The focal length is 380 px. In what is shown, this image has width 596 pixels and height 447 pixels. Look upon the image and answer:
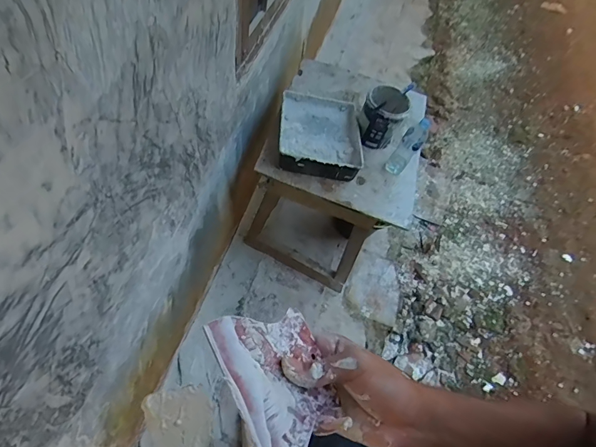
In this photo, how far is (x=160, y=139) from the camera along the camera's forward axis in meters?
0.737

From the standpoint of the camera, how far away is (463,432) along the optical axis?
1.125ft

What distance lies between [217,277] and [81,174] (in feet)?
3.687

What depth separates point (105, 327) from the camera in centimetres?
74.3

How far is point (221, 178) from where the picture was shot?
1.245 metres

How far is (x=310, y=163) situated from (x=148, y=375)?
81.7 cm

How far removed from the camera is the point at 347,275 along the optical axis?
65.31 inches

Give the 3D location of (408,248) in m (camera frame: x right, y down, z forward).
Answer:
(0.565, 0.130, 2.019)

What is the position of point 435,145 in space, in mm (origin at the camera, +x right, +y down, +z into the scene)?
(873, -499, 2516)

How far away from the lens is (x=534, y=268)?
2.084 metres

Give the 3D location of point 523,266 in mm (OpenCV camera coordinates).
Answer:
(1161, 222, 2071)

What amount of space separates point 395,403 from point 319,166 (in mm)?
984

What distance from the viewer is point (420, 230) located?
6.846 feet

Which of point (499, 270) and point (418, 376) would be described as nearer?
point (418, 376)

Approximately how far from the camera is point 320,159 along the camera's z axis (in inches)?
51.78

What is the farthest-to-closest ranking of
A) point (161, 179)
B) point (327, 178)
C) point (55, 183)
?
point (327, 178) → point (161, 179) → point (55, 183)

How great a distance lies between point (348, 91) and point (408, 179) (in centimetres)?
46.9

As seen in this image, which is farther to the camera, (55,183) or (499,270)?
(499,270)

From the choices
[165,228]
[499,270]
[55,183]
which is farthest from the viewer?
[499,270]

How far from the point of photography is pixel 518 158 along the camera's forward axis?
8.434 feet

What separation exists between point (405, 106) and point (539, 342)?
1.305m

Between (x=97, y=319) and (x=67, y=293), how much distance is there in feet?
0.464

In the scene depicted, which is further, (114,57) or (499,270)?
(499,270)
